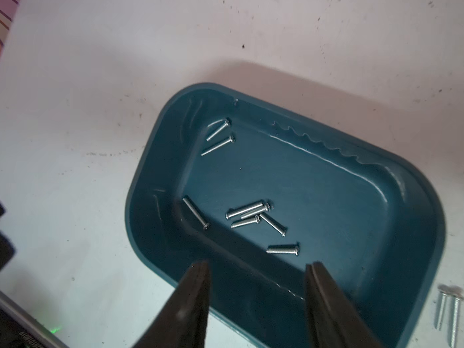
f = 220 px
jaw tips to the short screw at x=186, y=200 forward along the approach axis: 14.4 cm.
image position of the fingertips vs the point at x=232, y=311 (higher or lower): Higher.
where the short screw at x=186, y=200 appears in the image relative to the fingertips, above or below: Above.
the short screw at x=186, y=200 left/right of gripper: Left.
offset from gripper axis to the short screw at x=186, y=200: Left by 8.9 cm and down by 7.8 cm.
